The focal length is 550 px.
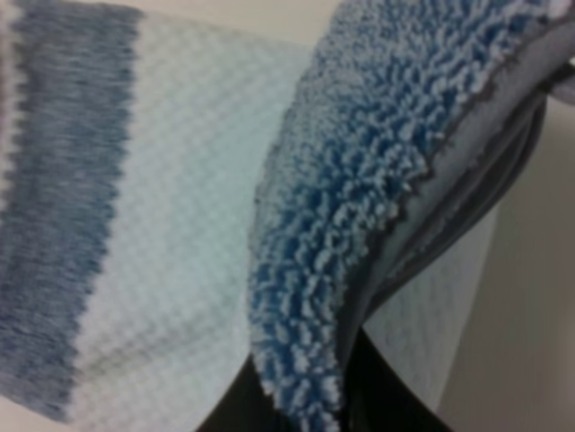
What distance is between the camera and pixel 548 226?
232 mm

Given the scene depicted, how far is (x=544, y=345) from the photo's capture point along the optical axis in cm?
22.8

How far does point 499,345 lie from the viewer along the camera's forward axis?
231 mm

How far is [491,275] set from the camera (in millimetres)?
234

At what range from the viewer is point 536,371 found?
22.8cm

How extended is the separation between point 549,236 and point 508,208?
2.0 centimetres

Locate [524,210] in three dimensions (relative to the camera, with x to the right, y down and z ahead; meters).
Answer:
(0.100, -0.003, 0.234)

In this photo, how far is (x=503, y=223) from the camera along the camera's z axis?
0.770 feet

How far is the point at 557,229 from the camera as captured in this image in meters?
0.231

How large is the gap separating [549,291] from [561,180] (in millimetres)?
47

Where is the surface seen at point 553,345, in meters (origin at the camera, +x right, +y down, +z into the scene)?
(0.109, 0.053, 0.228)

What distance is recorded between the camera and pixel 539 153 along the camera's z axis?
0.235 m

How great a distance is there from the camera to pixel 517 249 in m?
0.233

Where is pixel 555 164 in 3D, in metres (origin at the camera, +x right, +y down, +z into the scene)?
(0.113, -0.022, 0.234)
